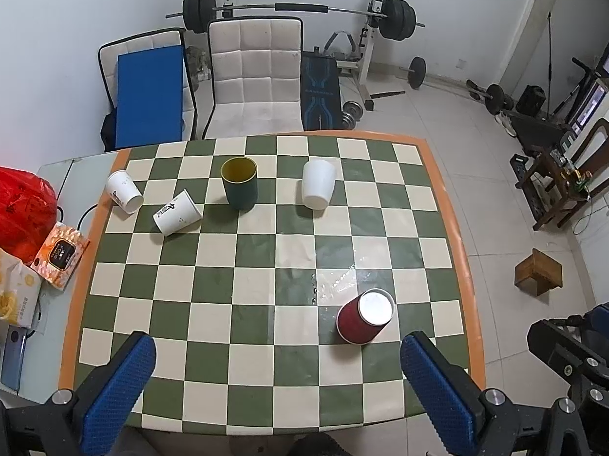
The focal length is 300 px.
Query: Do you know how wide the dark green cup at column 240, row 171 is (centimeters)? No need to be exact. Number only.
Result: 7
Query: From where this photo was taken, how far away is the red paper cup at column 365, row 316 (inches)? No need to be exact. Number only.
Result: 18
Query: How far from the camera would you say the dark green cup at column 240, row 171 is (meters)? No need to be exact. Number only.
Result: 0.61
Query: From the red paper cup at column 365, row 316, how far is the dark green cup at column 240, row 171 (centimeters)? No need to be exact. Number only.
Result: 38
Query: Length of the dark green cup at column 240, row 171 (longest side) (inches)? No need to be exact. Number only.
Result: 4
